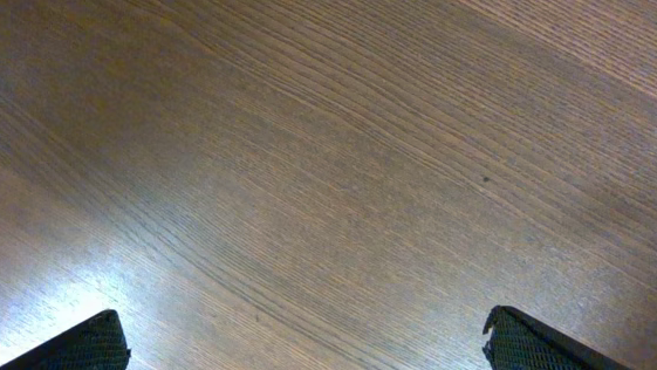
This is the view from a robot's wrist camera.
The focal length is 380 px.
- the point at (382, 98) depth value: 27.2 centimetres.
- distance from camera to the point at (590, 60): 25.1 centimetres.
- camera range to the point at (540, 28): 25.2 centimetres.
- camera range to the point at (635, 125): 25.2 centimetres.
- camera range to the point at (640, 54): 24.6 centimetres.
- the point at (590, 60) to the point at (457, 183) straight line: 11.2 centimetres.
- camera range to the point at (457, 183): 27.2 centimetres.
